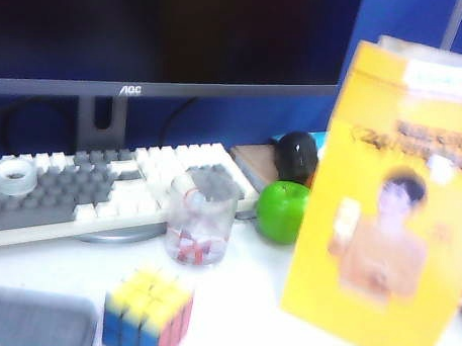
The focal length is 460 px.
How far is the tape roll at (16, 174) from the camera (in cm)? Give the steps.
Real span ≈ 4.7 cm
Opposite edges: (14, 158), (14, 197)
Span in pixels = 197 - 158 = 39 px
Depth = focal length × real span / span in pixels = 460 × 4.7 / 39 = 55.4 cm
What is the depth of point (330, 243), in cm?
43.9
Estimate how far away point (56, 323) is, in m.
0.40
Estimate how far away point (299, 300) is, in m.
0.48
